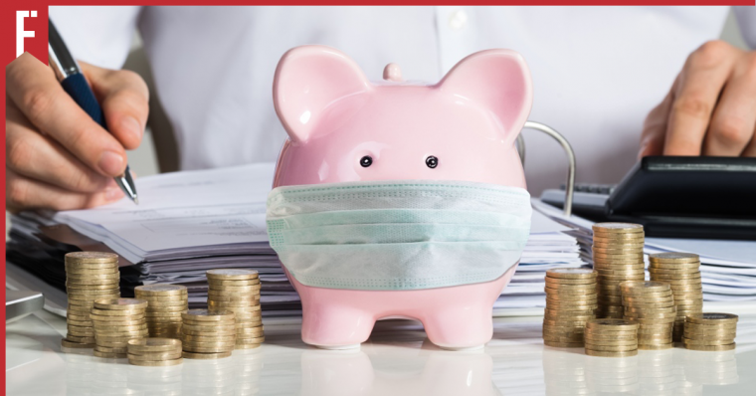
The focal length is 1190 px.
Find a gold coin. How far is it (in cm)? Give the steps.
Pixel: (155, 356)
Edges: (128, 357), (180, 354)
Apparent size = √((180 - 128)² + (357 - 354)²) = 52 px
Physical size ≈ 2.2 cm
Depth = focal length × physical size / apparent size = 1190 × 2.2 / 52 = 50.3 cm
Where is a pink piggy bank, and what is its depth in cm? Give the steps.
Pixel: (399, 150)
Edges: (396, 67), (399, 314)
Apparent size = √((399 - 396)² + (314 - 67)²) = 247 px
Physical size ≈ 11.0 cm
Depth = focal length × physical size / apparent size = 1190 × 11.0 / 247 = 53.0 cm
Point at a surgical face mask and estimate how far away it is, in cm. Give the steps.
Pixel: (398, 232)
Edges: (269, 234), (529, 232)
Apparent size = √((529 - 269)² + (234 - 232)²) = 260 px
Physical size ≈ 11.3 cm
Depth = focal length × physical size / apparent size = 1190 × 11.3 / 260 = 51.7 cm
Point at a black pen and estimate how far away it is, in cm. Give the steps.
Pixel: (82, 96)
Edges: (50, 22), (137, 203)
Apparent size = √((137 - 50)² + (203 - 22)²) = 201 px
Physical size ≈ 12.9 cm
Depth = focal length × physical size / apparent size = 1190 × 12.9 / 201 = 76.4 cm
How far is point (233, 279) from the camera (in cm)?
53.7
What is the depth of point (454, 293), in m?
0.523
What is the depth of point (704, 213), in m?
0.724
